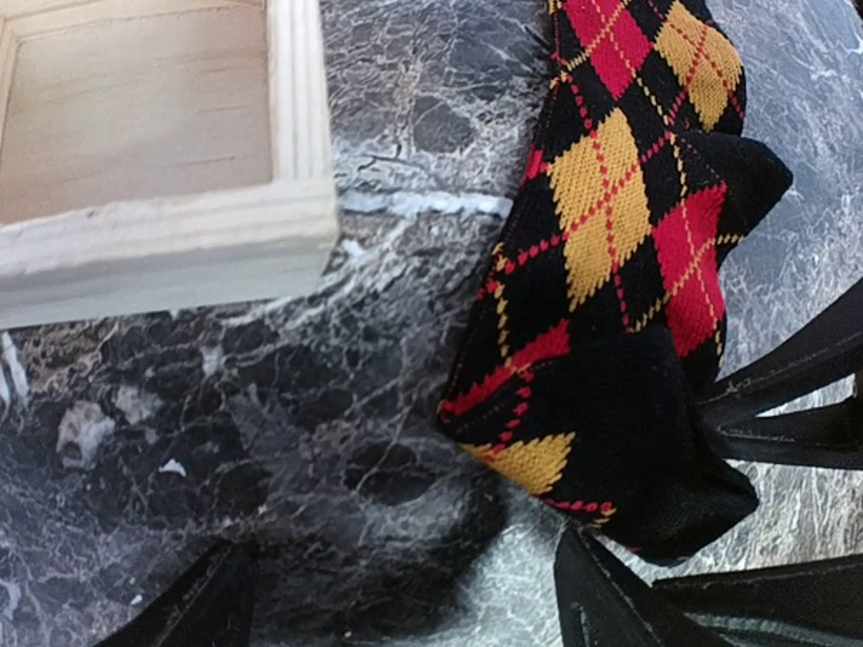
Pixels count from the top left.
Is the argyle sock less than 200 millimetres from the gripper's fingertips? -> yes
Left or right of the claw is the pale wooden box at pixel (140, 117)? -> left
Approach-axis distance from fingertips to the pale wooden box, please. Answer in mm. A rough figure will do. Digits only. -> 46
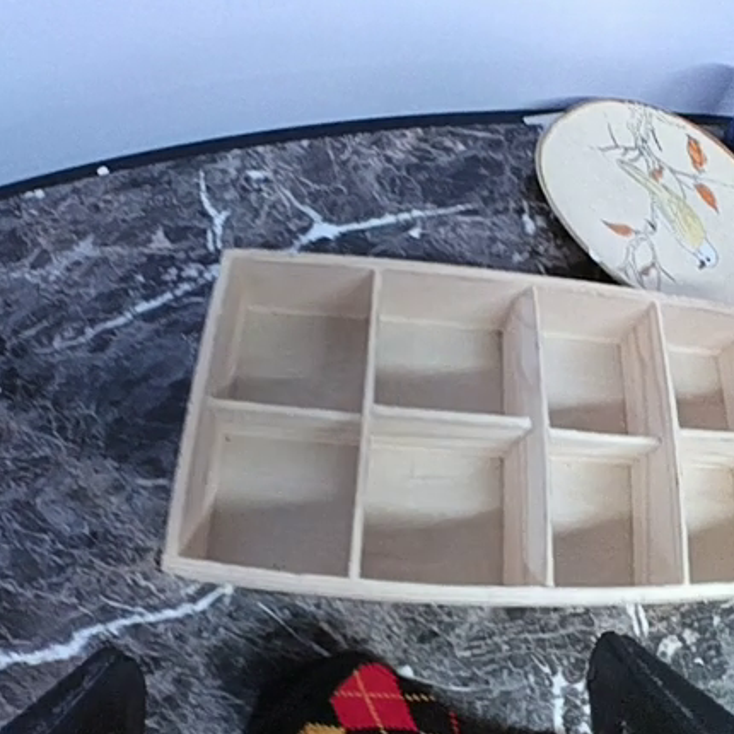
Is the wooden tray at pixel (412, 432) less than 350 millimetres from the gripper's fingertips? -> yes
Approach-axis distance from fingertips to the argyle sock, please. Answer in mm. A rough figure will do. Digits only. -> 91
